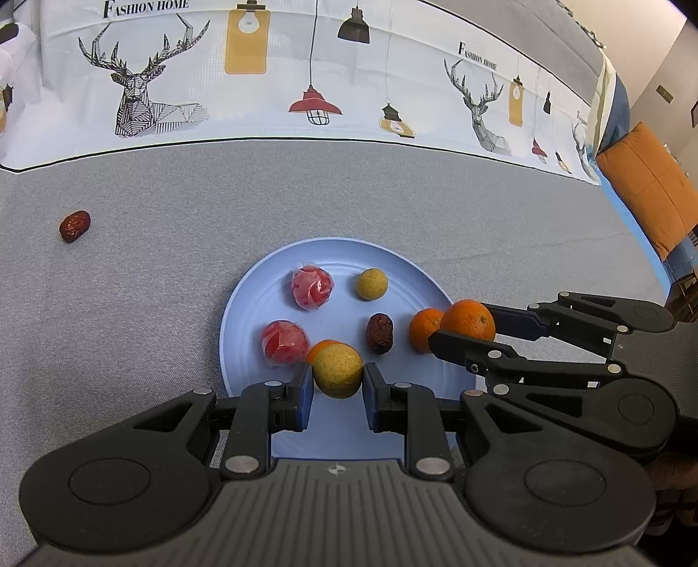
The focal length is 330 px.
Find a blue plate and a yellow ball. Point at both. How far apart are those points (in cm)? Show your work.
Blue plate: pixel (244, 305), depth ≈ 22.5 cm
Yellow ball: pixel (338, 371), depth ≈ 14.7 cm
Offset across the image ≈ 7.2 cm
Depth offset = 22.5 − 14.7 = 7.8 cm
Straight-line distance = √(offset across the image² + depth offset²) = √(7.2² + 7.8²) = 10.6 cm
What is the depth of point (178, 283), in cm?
23.3
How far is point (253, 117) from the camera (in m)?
0.37
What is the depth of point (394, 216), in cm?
35.4
